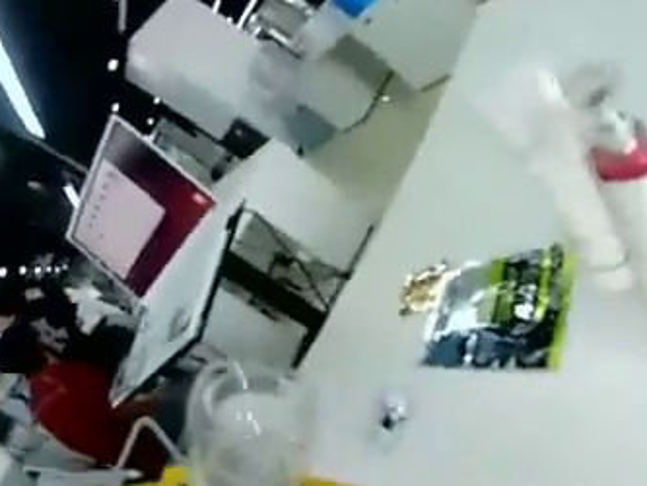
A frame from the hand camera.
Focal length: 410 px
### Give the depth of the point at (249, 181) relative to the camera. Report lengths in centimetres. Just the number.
208.1

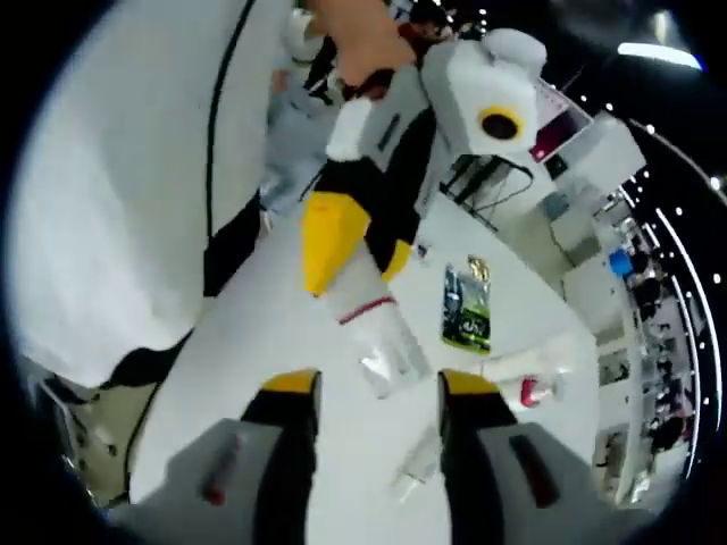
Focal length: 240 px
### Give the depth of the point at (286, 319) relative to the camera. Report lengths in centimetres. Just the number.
28.0

